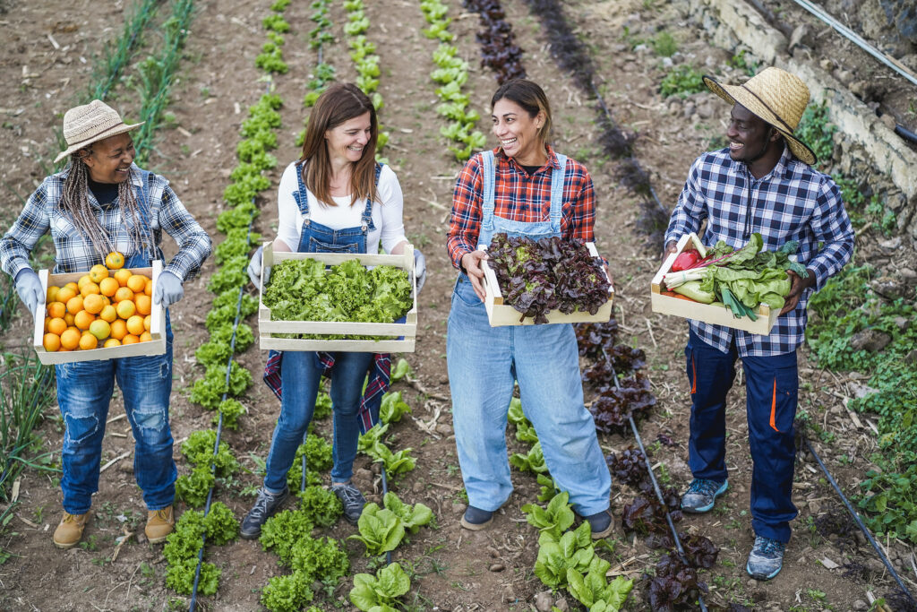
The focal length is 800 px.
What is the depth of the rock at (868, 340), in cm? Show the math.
Edges: (850, 338), (890, 342)
Physical span ~ 27.3 cm
Span in pixels = sqrt((890 - 850)**2 + (342 - 338)**2) = 40 px
Distance from the camera = focal length * physical span / span in pixels = 800 * 27.3 / 40 = 546.0 cm
